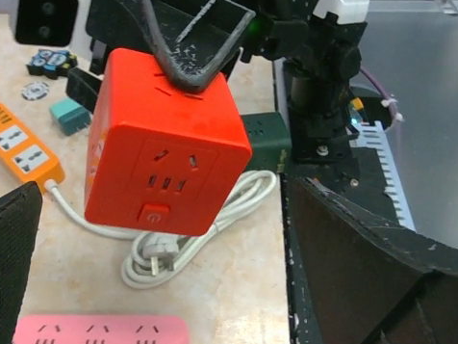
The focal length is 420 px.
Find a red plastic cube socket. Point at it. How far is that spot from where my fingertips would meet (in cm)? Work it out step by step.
Where the fingertips would meet: pixel (168, 189), depth: about 14.9 cm
Red plastic cube socket: pixel (168, 142), depth: about 15.9 cm
Forward = object depth - fingertip depth = 15.9 - 14.9 = 1.0 cm
Right of the fingertips: about 0.0 cm
Down from the fingertips: about -1.7 cm
Total distance = sqrt(forward^2 + right^2 + down^2) = sqrt(1.0^2 + 0.0^2 + (-1.7)^2) = 2.0 cm
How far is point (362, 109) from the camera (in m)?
0.562
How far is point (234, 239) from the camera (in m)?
0.437
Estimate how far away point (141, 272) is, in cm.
40.7
